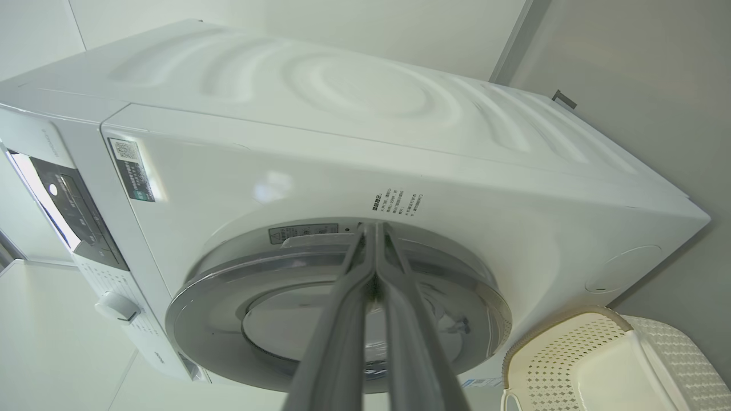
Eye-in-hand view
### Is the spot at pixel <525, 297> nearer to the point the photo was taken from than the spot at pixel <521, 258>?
no

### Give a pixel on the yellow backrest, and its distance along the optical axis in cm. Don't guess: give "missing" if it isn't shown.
missing

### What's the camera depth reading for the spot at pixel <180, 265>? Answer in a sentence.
From the lens, the spot at pixel <180, 265> is about 32.8 cm away.

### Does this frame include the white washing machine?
yes

